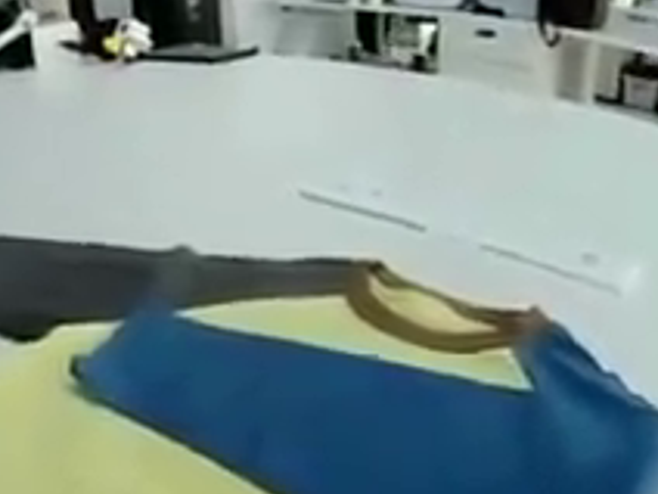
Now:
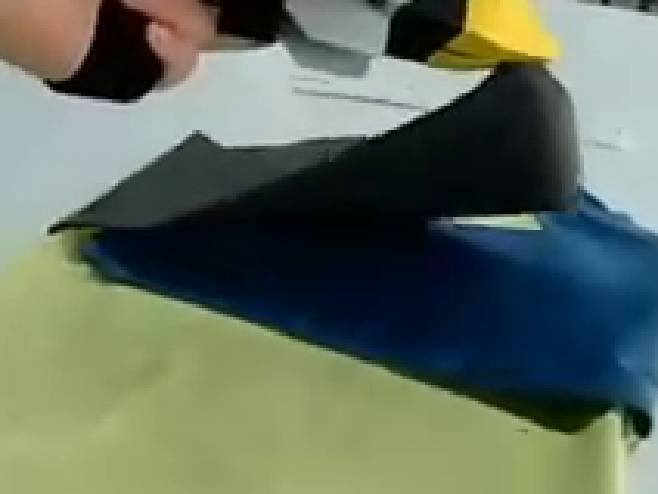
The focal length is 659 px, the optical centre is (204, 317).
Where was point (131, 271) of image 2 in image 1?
[117, 397]
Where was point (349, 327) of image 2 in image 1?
[323, 489]
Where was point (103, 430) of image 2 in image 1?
out of view
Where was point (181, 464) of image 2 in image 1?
out of view
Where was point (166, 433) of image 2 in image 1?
out of view
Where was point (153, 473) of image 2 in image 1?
out of view
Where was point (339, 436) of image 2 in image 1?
out of view
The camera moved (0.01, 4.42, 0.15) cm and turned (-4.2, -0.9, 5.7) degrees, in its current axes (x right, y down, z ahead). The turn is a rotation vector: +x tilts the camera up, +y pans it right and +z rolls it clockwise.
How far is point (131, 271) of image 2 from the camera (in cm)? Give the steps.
Same point in image 1: (117, 397)
Lens distortion: small
Without the rotation = (117, 397) rotated by (4.2, 0.9, -5.7) degrees = (134, 356)
Shift in y = 356 − 271 = 85 px
Pixels from centre = 356 − 317 = 39 px
Depth = (focal length × move down − pixels from centre × move ahead) ÷ shift = (659 × 4.42 − 39 × 0.15) ÷ 85 = (2912.78 − 5.85) ÷ 85 = 2906.93 ÷ 85 = 34.2 cm
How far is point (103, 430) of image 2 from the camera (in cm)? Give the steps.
Same point in image 1: out of view, so can't triangulate
Depth ≈ 25.8 cm
